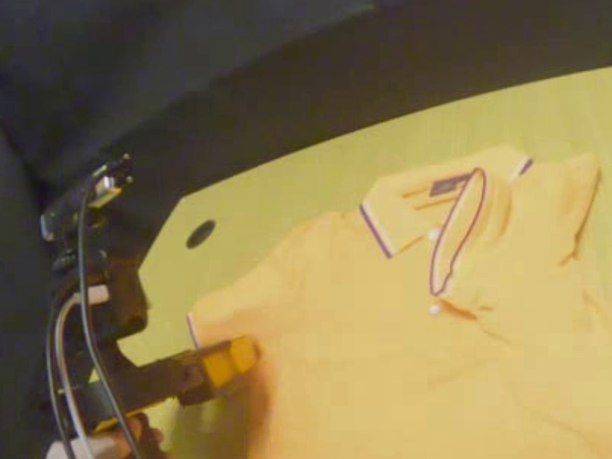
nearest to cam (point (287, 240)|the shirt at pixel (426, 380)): The shirt at pixel (426, 380).
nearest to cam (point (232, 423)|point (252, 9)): Point (232, 423).
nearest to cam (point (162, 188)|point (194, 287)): Point (194, 287).
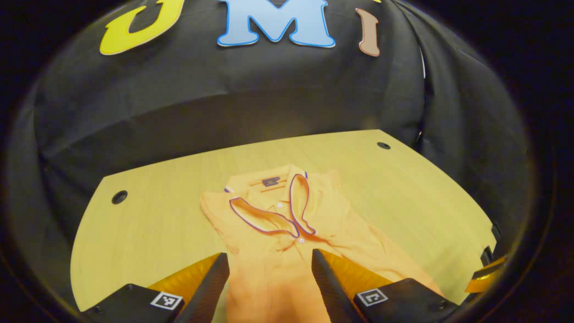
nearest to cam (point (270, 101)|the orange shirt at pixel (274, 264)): The orange shirt at pixel (274, 264).
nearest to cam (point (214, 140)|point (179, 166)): Point (179, 166).
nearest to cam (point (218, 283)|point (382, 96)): Point (218, 283).
